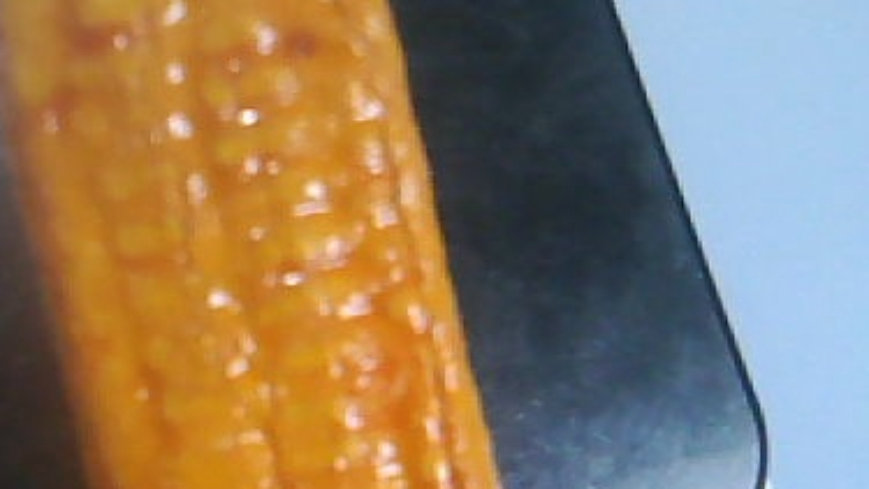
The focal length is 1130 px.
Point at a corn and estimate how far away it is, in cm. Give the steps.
Position in the image: (195, 61)
Edge pixels: (79, 426), (460, 329)
Apparent span = √((460 − 79)² + (426 − 329)²) = 393 px
Physical span ≈ 3.3 cm
Depth = focal length × physical span / apparent span = 1130 × 3.3 / 393 = 9.5 cm
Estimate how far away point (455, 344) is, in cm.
9.7
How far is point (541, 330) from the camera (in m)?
0.184
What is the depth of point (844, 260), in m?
0.248
